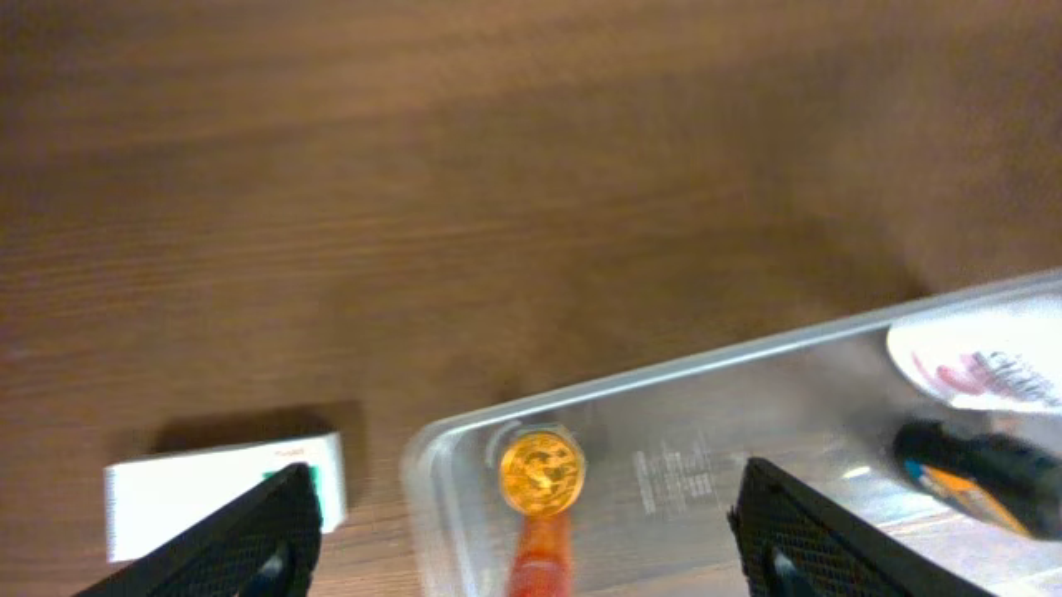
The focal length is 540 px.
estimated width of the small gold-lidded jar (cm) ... 4.2
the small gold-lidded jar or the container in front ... small gold-lidded jar
